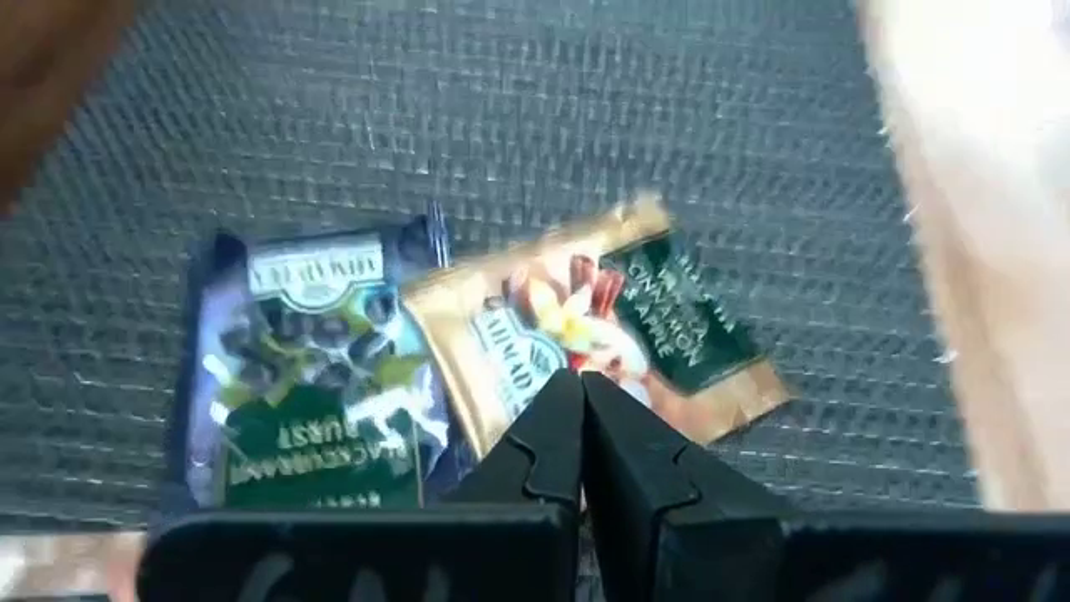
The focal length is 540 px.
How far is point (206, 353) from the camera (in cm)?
12.9
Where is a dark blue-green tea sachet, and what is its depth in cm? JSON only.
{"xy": [313, 417], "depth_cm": 12.3}
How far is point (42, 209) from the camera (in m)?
0.146
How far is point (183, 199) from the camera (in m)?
0.150
